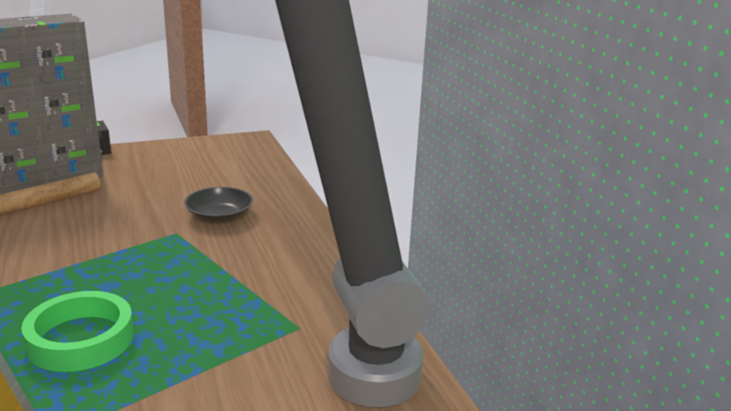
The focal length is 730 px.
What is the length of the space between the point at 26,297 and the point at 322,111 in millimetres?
435

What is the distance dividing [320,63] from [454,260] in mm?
838

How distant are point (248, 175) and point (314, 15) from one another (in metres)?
0.609

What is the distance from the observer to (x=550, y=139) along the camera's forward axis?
978 mm

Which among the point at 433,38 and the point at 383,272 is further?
the point at 433,38

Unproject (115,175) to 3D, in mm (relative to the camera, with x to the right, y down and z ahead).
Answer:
(-359, -43, 1049)

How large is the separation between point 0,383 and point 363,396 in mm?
279

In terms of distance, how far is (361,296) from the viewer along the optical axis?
58.5 centimetres

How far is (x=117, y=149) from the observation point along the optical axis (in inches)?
44.85

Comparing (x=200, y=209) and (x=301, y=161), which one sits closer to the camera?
(x=200, y=209)

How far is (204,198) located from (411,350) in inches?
16.90

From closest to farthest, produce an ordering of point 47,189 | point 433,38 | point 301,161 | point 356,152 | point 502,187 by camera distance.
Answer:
point 356,152 < point 47,189 < point 502,187 < point 433,38 < point 301,161

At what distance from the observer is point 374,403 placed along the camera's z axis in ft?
2.045

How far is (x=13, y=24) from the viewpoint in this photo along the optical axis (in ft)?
3.004

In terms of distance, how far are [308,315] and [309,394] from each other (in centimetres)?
12.1

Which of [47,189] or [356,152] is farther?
[47,189]

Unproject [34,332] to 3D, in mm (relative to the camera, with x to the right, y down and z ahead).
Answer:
(-302, 116, 667)

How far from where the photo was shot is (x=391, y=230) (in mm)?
581

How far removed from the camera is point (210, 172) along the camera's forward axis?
3.523 ft

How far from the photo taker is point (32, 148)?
0.970 m

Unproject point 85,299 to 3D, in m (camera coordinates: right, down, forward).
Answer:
(-0.278, 0.093, 0.724)

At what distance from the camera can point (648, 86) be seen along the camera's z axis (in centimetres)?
79.7

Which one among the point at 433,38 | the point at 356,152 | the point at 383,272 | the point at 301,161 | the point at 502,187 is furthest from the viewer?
the point at 301,161
